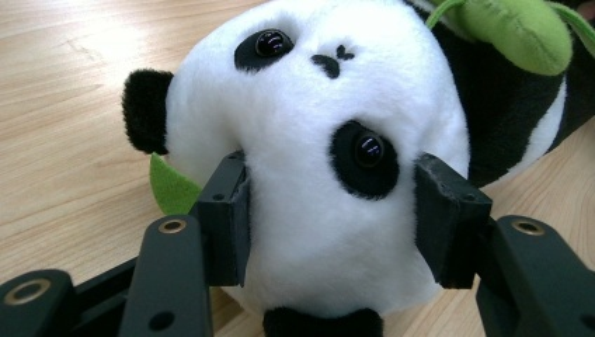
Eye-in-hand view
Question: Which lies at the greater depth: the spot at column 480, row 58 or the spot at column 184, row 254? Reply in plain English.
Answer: It's the spot at column 480, row 58.

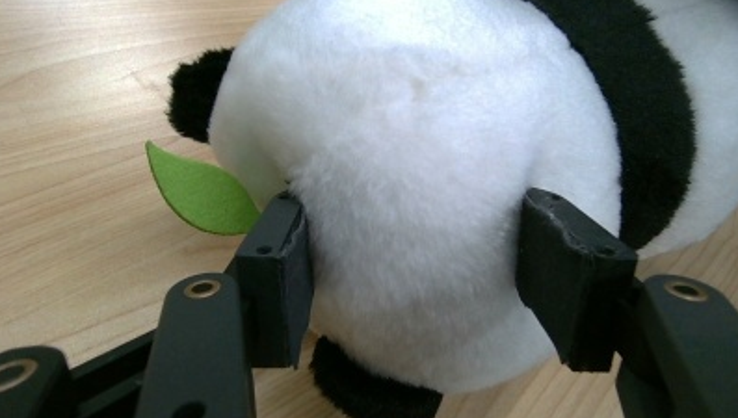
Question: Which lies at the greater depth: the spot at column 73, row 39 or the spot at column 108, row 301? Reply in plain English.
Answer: It's the spot at column 73, row 39.

